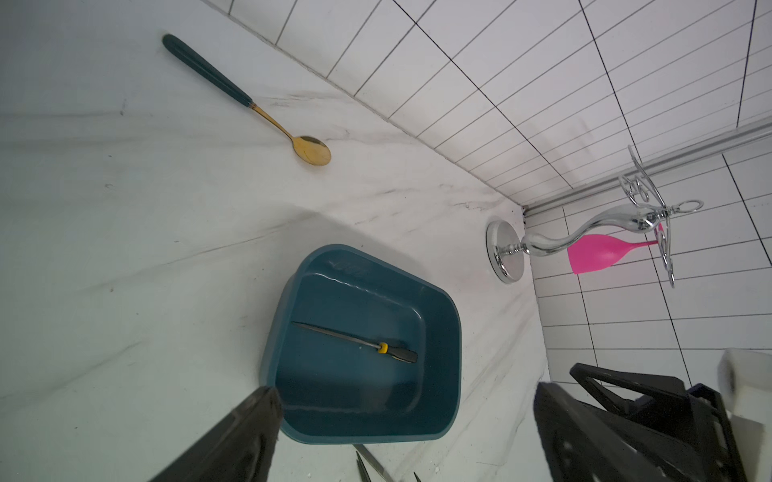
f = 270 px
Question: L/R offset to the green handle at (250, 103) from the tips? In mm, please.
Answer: Left: 171 mm.

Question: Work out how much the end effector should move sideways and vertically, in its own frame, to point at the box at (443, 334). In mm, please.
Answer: Right: 66 mm, then down: 202 mm.

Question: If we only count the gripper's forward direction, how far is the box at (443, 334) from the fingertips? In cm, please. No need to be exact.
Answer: ~23 cm.

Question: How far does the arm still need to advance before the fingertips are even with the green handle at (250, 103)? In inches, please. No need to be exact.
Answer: ~11 in.

